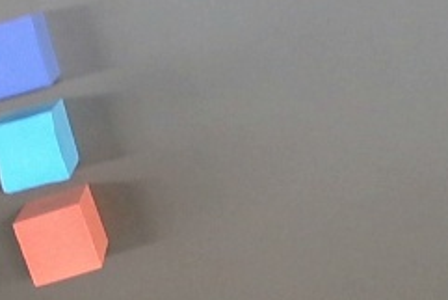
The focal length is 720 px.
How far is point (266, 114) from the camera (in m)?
0.654
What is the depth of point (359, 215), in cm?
66.5
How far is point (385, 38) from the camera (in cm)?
63.8
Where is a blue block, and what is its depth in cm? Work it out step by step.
Location: (30, 142)
Opposite edges: (22, 110), (43, 183)
Size in pixels = √((43 - 22)² + (183 - 110)²) = 76 px
Actual size ≈ 6.5 cm
Distance from the camera = focal length · actual size / size in pixels = 720 · 6.5 / 76 = 61.6 cm
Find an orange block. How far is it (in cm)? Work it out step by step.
Location: (60, 228)
Opposite edges: (21, 249), (102, 222)
Size in pixels = √((102 - 21)² + (249 - 222)²) = 85 px
Actual size ≈ 7.4 cm
Distance from the camera = focal length · actual size / size in pixels = 720 · 7.4 / 85 = 62.7 cm
